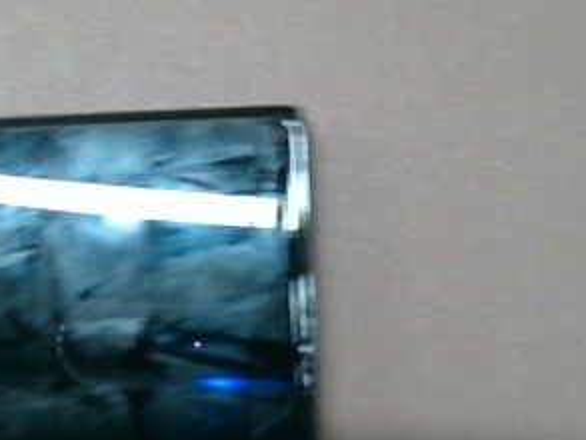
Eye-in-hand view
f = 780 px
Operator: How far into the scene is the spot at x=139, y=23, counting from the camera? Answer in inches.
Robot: 5.9 inches
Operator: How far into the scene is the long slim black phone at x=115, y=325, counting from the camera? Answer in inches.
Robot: 5.2 inches
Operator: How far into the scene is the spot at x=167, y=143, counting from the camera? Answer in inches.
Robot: 5.4 inches
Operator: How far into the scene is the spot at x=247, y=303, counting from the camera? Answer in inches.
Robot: 5.3 inches
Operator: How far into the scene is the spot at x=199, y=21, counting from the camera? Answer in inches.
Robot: 6.0 inches
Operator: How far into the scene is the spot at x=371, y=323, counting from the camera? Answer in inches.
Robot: 5.8 inches
